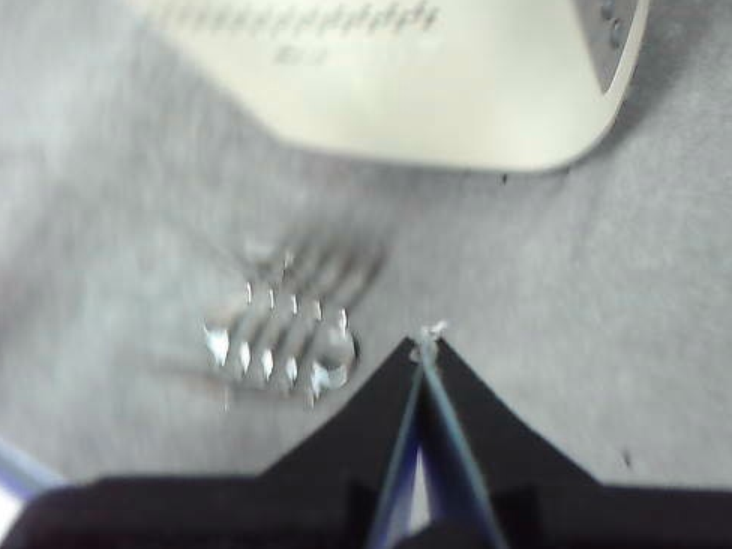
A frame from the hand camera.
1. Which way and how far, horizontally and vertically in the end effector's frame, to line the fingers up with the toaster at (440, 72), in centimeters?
right: 0.3 centimeters, up: 2.5 centimeters
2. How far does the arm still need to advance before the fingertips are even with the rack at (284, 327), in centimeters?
24.6 centimeters
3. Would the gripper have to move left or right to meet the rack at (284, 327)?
left
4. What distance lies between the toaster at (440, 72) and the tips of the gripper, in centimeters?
18.9 centimeters
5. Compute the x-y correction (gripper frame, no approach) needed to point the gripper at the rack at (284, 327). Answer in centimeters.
left: 9.1 centimeters, down: 13.9 centimeters
